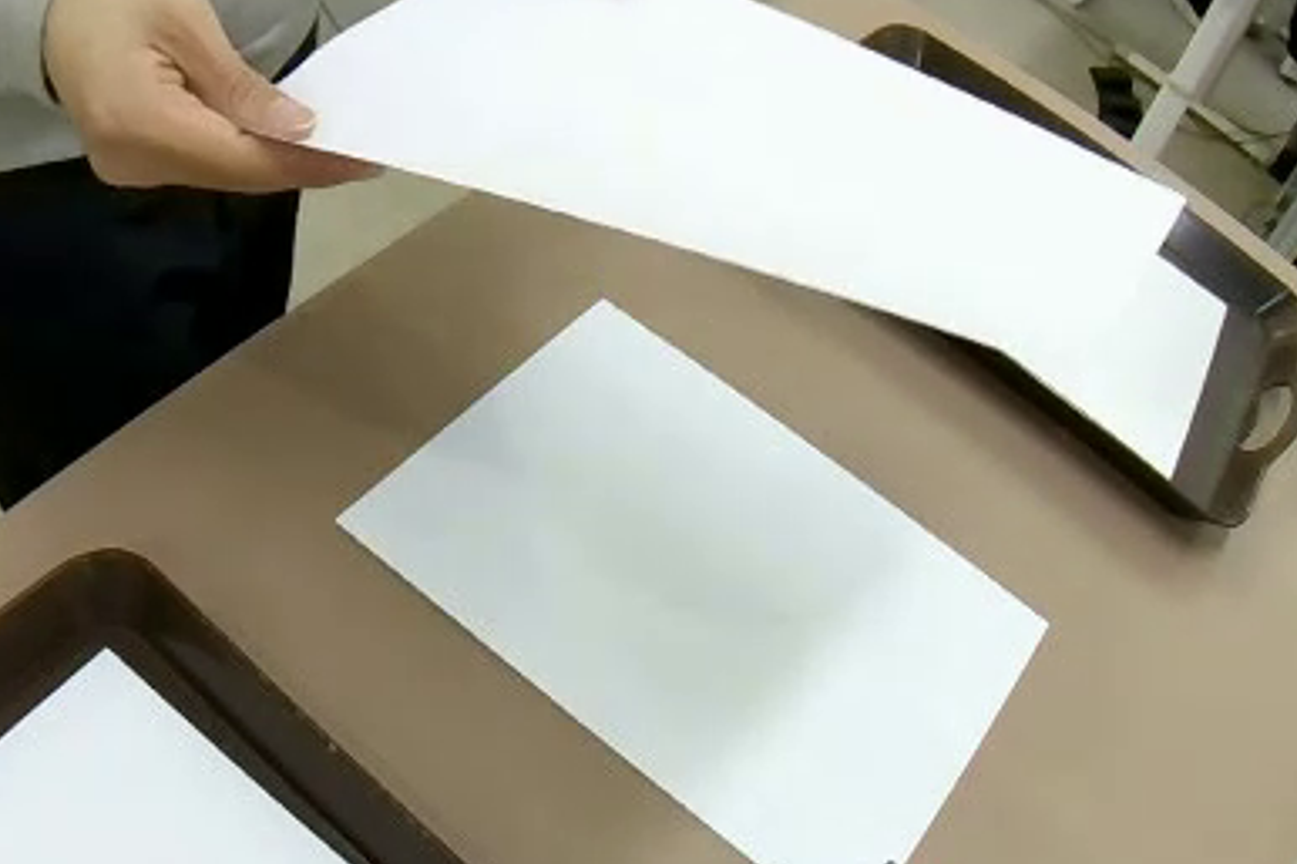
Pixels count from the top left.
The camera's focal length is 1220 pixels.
Input: How long is the sheet at (x=703, y=586)?
Options: 105.1 cm | 55.5 cm | 29.3 cm | 15.5 cm
Output: 29.3 cm
Input: Range to the sheet at (x=703, y=586)?
Options: 28.6 cm | 56.4 cm
Output: 56.4 cm
